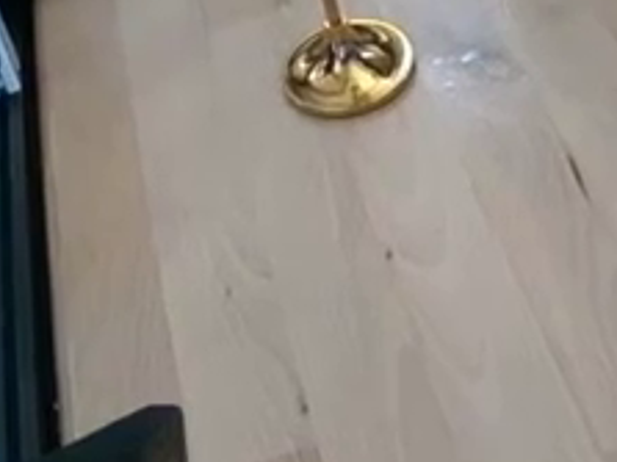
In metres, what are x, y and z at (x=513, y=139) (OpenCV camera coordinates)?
(0.092, -0.041, 0.397)

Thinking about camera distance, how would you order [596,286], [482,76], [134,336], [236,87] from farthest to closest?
[236,87]
[482,76]
[134,336]
[596,286]

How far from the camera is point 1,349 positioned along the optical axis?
391 mm

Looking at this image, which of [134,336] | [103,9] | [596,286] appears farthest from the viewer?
[103,9]

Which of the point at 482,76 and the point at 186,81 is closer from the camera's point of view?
the point at 482,76

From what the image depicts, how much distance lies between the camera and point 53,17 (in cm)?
54.6

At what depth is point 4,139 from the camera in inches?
18.99

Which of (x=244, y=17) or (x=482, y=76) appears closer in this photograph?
(x=482, y=76)

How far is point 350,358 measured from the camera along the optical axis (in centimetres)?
34.8

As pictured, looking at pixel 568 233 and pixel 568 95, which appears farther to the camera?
pixel 568 95

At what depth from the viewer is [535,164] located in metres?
0.39

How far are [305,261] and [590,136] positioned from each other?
13.6 centimetres

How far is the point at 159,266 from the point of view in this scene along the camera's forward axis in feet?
1.33

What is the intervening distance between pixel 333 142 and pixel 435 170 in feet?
0.17

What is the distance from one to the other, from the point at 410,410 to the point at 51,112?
0.27 metres

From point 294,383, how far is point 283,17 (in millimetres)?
226

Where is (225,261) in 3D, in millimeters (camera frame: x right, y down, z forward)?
(-35, 14, 395)

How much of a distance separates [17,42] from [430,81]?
23.9 centimetres

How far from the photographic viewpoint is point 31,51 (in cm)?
53.4

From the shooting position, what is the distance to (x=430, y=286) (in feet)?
1.18

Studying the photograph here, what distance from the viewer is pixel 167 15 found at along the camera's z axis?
52.0 cm

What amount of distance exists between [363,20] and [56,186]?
0.568 feet

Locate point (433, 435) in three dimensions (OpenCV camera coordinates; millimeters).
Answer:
(45, 74, 318)
